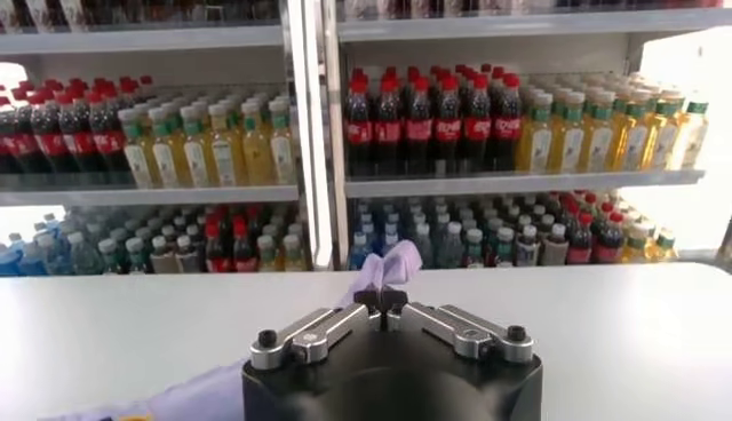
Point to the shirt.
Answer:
(387, 265)

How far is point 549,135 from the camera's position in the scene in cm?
88.7

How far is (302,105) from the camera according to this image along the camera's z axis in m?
0.751

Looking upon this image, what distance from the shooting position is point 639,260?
976 mm

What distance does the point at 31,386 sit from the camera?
11.11 inches

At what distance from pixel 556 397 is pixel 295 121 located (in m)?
0.660

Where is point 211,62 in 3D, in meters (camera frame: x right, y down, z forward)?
(-0.494, -0.464, 1.154)

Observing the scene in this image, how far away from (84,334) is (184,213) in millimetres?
897

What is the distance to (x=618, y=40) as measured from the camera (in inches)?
45.19

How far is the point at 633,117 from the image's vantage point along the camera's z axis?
0.872 m

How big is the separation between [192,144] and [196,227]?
0.269 meters

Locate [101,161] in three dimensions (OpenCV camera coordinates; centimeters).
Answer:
(-67.8, -12.7, 93.6)

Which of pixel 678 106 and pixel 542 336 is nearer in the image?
pixel 542 336

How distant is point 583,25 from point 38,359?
3.381 feet

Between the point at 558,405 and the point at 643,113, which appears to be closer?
the point at 558,405

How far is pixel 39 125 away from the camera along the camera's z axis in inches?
34.94

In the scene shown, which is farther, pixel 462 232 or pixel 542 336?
pixel 462 232

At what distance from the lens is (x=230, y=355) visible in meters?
0.306
